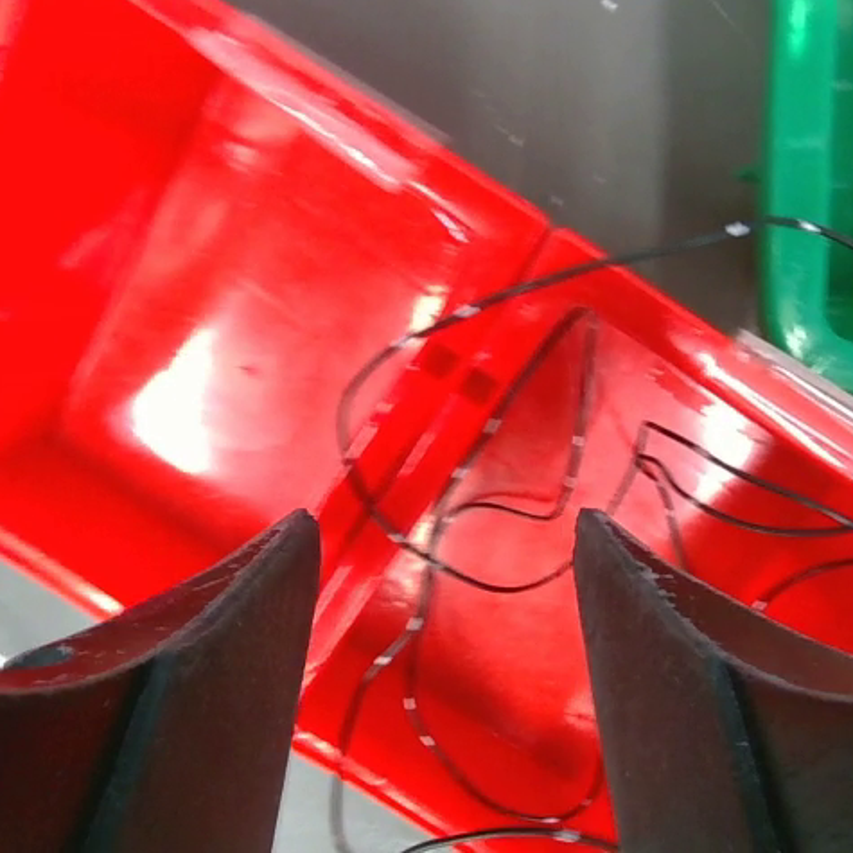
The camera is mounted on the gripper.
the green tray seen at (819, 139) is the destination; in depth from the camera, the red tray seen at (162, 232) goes closer
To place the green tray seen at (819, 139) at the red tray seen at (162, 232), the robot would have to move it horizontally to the left in the image.
